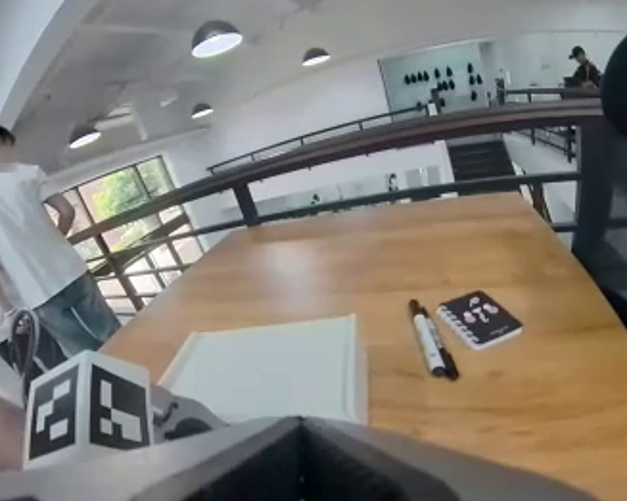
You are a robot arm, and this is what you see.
the depth at pixel [319, 292], in metres? 0.56
I need to know if pixel [290, 118] is closer than 10 metres to the camera. Return a boolean. True
Estimate the distance from the camera to pixel [236, 20]. I need it in metres. 4.12
If I'm looking through this camera, how far away is pixel [292, 359], in metres? 0.31
ok so pixel [325, 47] and pixel [388, 210], which one is further away from the camera in this shot pixel [325, 47]
From where this photo was taken, how far away is pixel [438, 50], in metres? 5.21
What's the as-the-crow-flies distance from pixel [292, 359] to pixel [290, 118], in metres? 6.50
how far apart pixel [438, 50] and pixel [325, 47]
I need it in metres. 2.35
